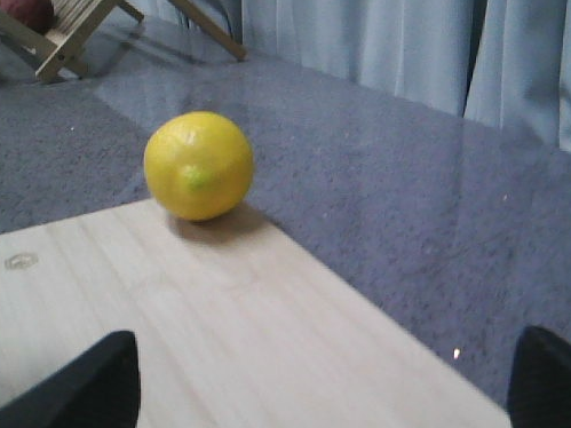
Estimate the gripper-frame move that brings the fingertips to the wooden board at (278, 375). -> Left: 2.3 cm, then down: 7.6 cm, then forward: 10.0 cm
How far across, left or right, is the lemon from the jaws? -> Left: 7.3 cm
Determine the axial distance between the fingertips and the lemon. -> 20.2 cm
